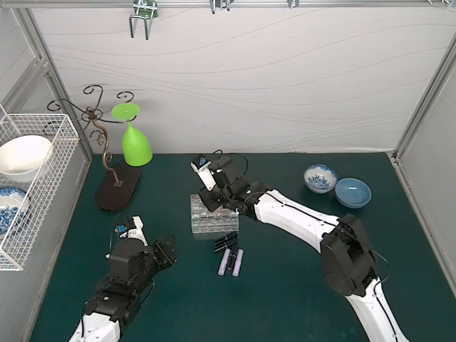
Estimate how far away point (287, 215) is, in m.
0.653
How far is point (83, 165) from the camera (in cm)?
123.6
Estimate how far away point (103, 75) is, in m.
1.009
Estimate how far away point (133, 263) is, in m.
0.630
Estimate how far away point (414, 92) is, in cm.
108.2
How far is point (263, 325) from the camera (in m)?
0.843
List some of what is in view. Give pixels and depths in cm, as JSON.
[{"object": "white bowl", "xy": [29, 153], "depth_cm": 73.6}, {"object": "copper wire stand black base", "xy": [115, 191], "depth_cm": 111.1}, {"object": "blue floral bowl", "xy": [320, 179], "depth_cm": 114.4}, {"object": "green plastic goblet", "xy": [136, 151], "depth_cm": 93.6}]
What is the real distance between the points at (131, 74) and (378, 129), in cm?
88.0
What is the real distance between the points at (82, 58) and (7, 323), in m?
0.743
